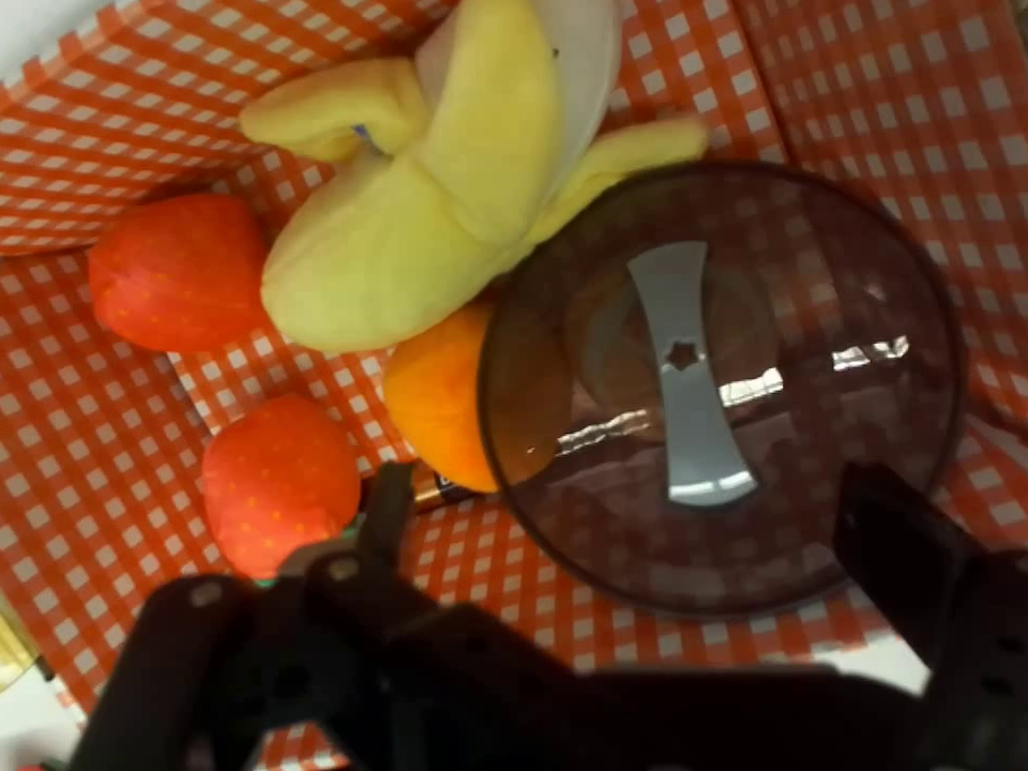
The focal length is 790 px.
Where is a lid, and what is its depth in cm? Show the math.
Location: (721, 333)
Edges: (554, 558), (882, 212)
Size in the image = √((882 − 554)² + (558 − 212)²) = 477 px
Actual size ≈ 11.2 cm
Depth = focal length × actual size / size in the image = 790 × 11.2 / 477 = 18.5 cm
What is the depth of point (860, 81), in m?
0.17
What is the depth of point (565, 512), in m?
0.20
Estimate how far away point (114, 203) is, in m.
0.23
